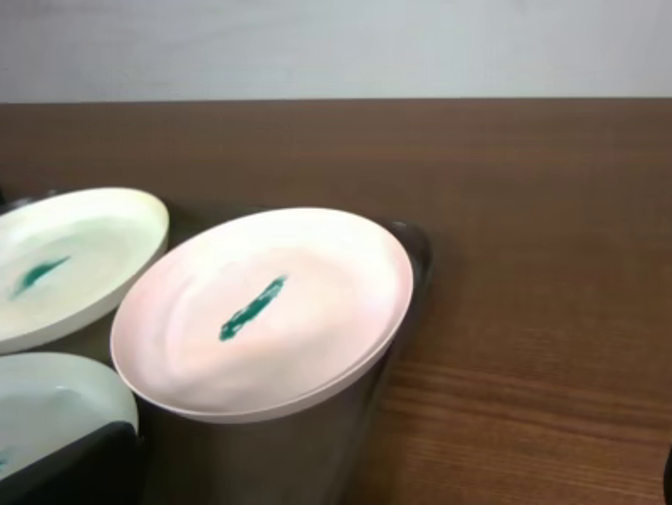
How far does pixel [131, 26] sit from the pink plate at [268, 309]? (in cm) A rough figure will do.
Roughly 49 centimetres
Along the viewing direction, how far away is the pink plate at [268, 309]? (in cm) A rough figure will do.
Roughly 37 centimetres
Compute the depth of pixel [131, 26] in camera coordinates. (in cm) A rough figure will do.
Roughly 69 centimetres
